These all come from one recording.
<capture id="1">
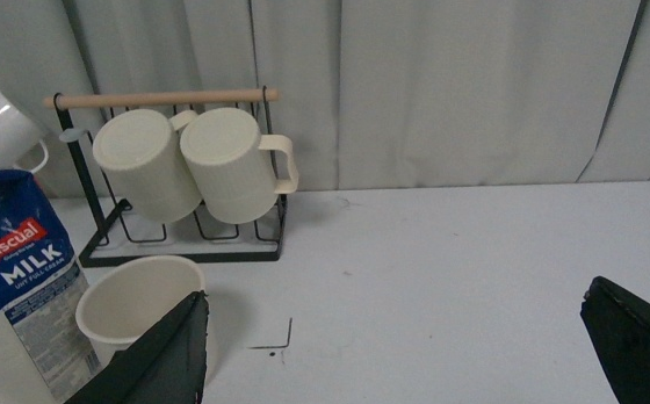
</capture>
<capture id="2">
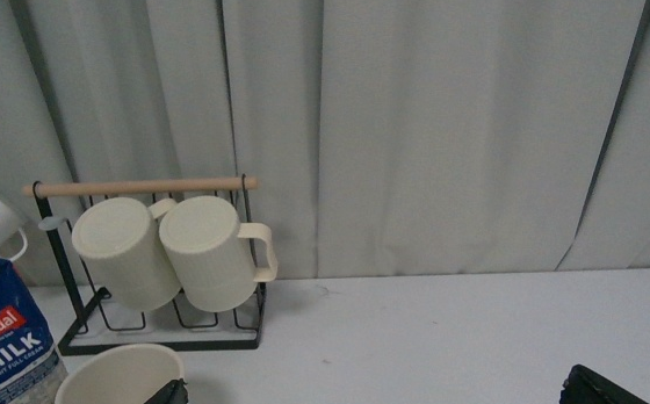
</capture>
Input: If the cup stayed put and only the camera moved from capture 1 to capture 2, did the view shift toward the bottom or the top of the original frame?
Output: The top.
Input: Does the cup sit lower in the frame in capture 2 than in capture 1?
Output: Yes.
